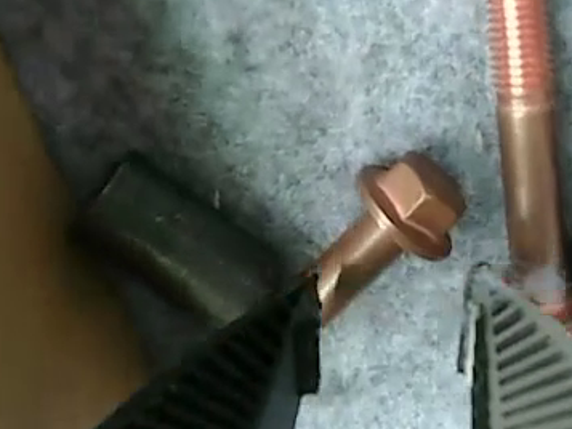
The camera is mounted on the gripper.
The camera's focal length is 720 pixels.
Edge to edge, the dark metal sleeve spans 1.6 cm.
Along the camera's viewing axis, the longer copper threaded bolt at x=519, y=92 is 11.5 cm out.
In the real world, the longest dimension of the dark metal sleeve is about 3.2 cm.
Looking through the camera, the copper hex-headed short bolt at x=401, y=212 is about 11.7 cm away.
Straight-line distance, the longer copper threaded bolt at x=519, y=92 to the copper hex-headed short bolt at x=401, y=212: 2.7 cm.
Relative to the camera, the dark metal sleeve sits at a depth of 11.9 cm.
